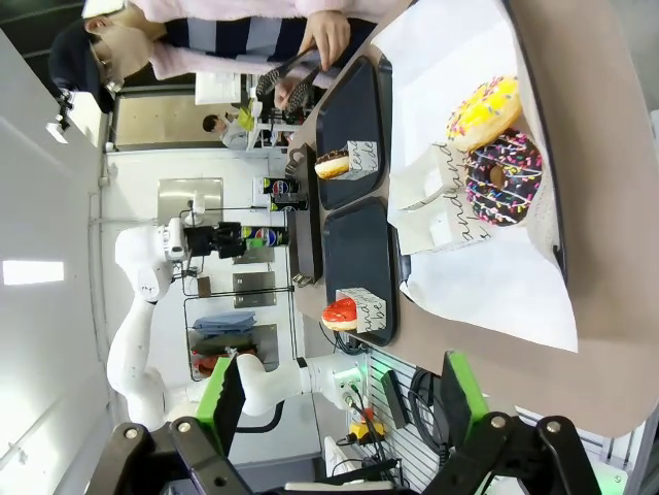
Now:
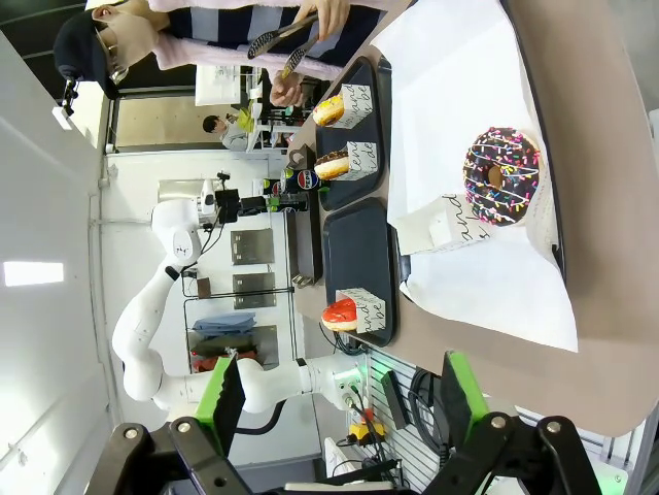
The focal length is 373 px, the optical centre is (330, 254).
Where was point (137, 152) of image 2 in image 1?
[137, 150]
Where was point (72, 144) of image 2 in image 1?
[72, 146]
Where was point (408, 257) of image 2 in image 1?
[408, 257]
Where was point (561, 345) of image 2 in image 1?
[561, 346]
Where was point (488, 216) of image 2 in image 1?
[489, 215]
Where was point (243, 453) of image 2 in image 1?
[243, 451]
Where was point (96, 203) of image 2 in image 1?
[96, 202]
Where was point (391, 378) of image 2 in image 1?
[391, 378]
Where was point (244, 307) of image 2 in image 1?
[244, 306]
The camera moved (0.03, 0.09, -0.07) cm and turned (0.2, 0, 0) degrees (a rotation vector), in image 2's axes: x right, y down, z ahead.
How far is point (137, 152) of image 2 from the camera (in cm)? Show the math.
Same point in image 1: (137, 150)
Lens distortion: too large to triangulate
Depth ≈ 333.8 cm
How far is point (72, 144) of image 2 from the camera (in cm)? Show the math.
Same point in image 1: (72, 146)
Lens distortion: too large to triangulate
Depth ≈ 264.1 cm
